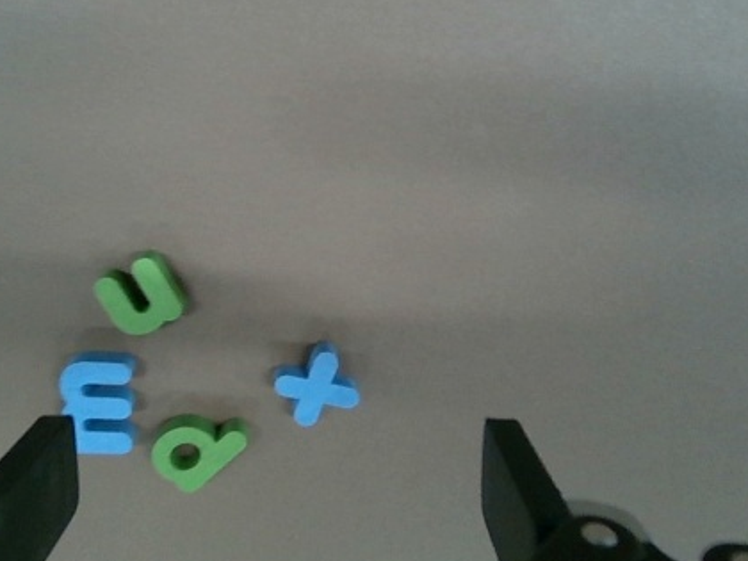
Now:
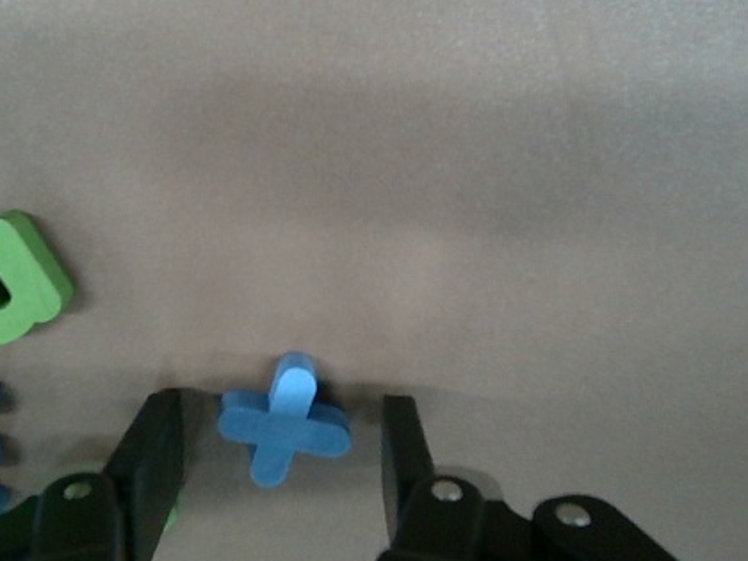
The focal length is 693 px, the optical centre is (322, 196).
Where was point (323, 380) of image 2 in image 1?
[344, 357]
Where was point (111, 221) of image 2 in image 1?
[212, 258]
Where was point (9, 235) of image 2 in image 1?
[151, 267]
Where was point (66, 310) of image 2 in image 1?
[185, 313]
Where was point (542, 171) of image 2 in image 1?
[484, 231]
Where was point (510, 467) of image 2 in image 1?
[463, 417]
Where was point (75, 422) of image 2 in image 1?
[183, 383]
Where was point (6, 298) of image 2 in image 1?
[147, 305]
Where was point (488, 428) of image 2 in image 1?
[449, 391]
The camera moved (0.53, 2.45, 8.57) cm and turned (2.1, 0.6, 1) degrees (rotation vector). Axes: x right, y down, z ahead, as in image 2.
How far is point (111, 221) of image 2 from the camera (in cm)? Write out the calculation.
In image 1: (212, 258)
Lens distortion: small
With the camera's turn undone = (212, 258) rotated by (-2.1, -0.6, -1) degrees = (205, 286)
Disparity in x = 205 - 111 = 94 px
Pixels from centre = 205 - 322 = -117 px
Depth = (focal length × move right - pixels from centre × move ahead) / disparity = (693 × 0.53 - (-117) × 8.57) / 94 = (367.29 - (-1002.69)) / 94 = 1369.98 / 94 = 14.6 cm
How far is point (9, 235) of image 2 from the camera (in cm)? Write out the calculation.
In image 1: (151, 267)
Lens distortion: small
With the camera's turn undone = (151, 267) rotated by (-2.1, -0.6, -1) degrees = (144, 296)
Disparity in x = 144 - 9 = 135 px
Pixels from centre = 144 - 322 = -178 px
Depth = (focal length × move right - pixels from centre × move ahead) / disparity = (693 × 0.53 - (-178) × 8.57) / 135 = (367.29 - (-1525.46)) / 135 = 1892.75 / 135 = 14.0 cm
